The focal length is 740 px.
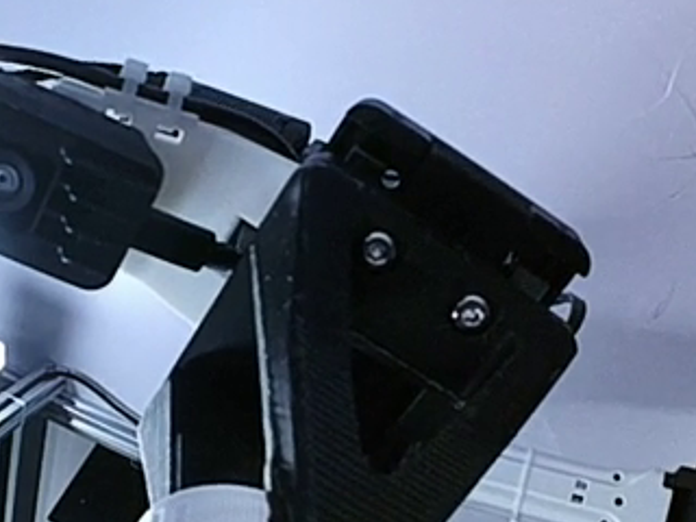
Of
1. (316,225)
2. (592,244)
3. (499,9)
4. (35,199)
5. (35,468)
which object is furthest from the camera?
(35,468)

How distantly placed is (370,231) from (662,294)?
2.000 ft

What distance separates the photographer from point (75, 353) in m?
0.80

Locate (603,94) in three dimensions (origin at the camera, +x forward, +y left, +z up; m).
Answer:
(0.627, -0.232, 0.145)

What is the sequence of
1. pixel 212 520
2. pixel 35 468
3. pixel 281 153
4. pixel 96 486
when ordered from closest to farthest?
pixel 212 520, pixel 281 153, pixel 96 486, pixel 35 468

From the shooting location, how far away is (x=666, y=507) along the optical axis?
0.47 m

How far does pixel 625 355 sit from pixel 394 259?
62.0 centimetres

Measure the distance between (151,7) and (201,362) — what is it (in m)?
0.61

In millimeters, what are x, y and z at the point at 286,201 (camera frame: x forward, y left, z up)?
(137, 12, 11)

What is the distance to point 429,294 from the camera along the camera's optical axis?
13.8 centimetres

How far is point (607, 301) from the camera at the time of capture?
679mm

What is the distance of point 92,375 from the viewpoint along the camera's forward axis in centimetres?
80.9

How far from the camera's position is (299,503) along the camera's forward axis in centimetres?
8.7

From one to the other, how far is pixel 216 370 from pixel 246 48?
574 millimetres

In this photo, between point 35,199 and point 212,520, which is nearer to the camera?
point 212,520

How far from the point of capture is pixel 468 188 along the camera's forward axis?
158 mm

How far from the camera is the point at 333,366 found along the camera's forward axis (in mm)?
106

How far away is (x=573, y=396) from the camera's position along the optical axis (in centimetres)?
71.4

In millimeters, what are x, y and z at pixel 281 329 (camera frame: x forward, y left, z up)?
(114, 10, -11)

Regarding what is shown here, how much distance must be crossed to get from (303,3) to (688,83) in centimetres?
36.3

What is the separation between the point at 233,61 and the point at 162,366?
0.34m

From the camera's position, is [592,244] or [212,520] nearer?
[212,520]

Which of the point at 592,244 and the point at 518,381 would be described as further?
the point at 592,244
